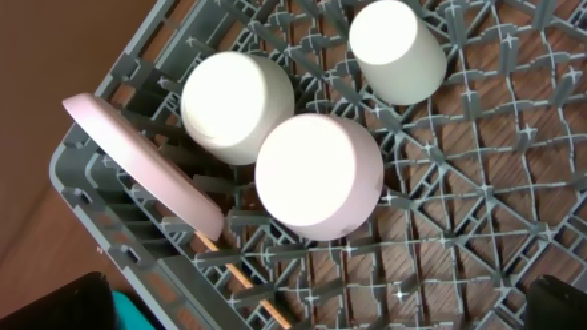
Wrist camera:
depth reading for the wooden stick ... 45.6 cm
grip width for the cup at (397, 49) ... 6.3 cm
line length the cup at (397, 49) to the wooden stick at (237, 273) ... 28.4 cm
